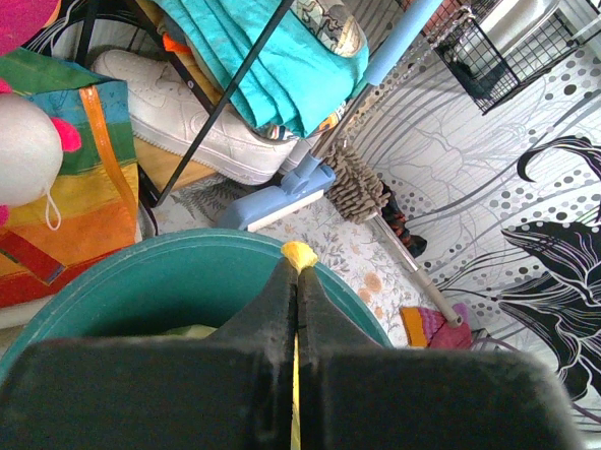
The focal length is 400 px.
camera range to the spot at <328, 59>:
45.0 centimeters
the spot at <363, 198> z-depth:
73.8 centimeters
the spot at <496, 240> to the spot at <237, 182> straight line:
51.6 centimeters
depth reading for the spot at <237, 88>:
39.2 centimeters
